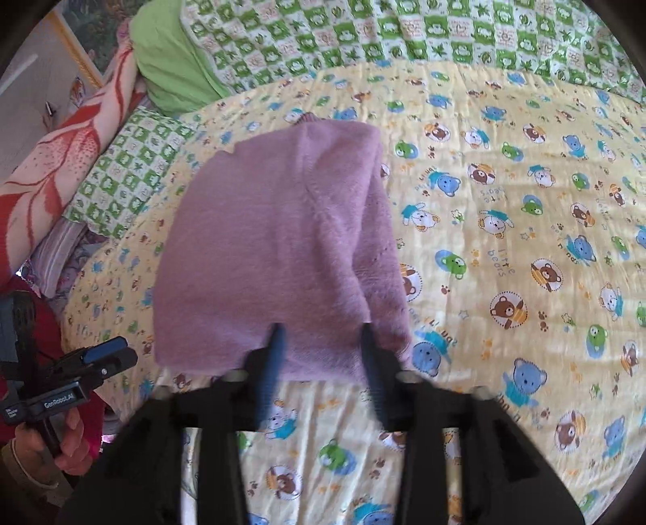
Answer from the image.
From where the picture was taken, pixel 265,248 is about 18.5 centimeters away.
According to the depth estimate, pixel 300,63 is 33.9 centimeters from the camera.
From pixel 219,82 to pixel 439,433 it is 59.9 centimeters.
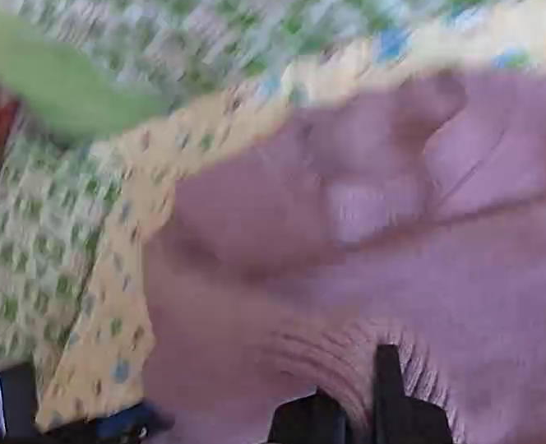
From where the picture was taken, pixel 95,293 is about 61.4 centimeters away.
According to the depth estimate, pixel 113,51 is 51.5 centimeters from the camera.
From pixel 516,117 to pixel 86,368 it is 54.1 centimeters.
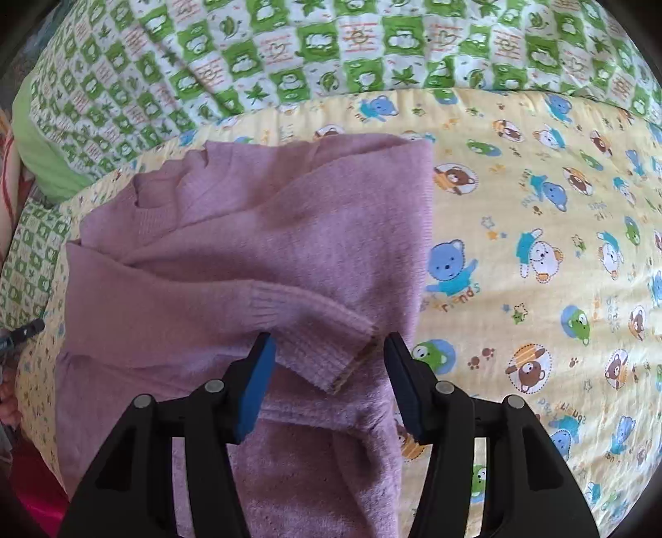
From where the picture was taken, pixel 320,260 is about 13.5 centimeters away.
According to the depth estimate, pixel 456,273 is 13.5 centimeters from the camera.
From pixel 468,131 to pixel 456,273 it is 12.9 centimeters.
